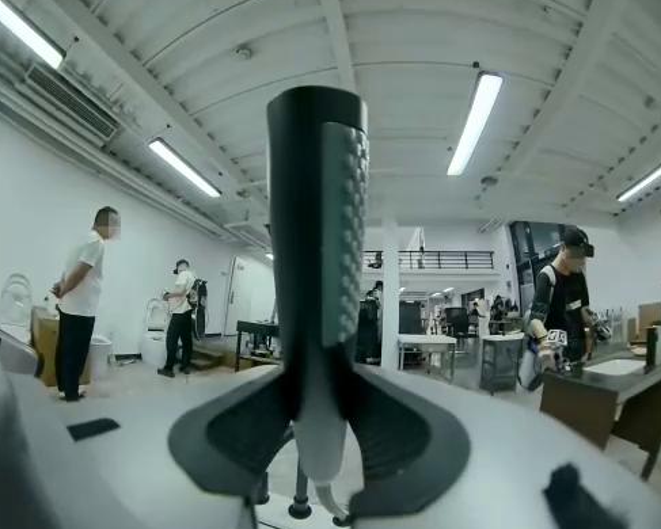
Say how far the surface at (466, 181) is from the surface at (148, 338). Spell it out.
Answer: five hundred forty centimetres
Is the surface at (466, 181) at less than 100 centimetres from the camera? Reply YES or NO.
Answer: NO
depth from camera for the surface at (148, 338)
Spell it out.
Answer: two hundred forty-five centimetres
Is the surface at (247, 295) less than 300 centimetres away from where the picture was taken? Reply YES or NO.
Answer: NO
